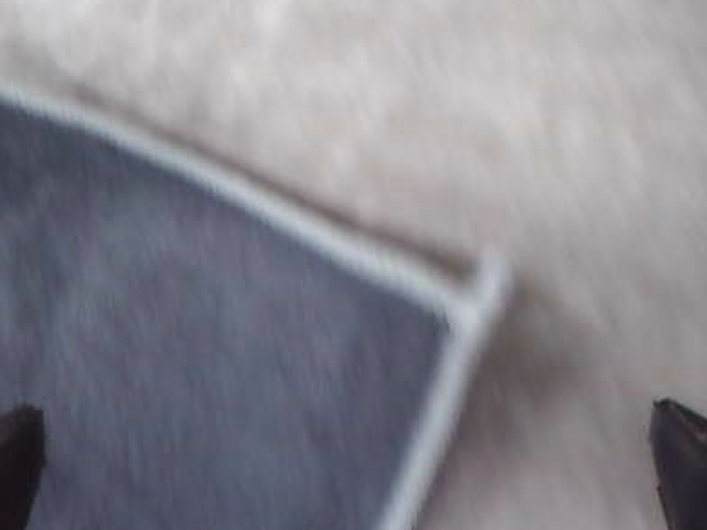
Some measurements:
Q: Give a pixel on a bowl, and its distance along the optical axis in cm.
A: I don't see any bowl in this image.
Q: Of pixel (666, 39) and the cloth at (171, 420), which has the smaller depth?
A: That would be pixel (666, 39).
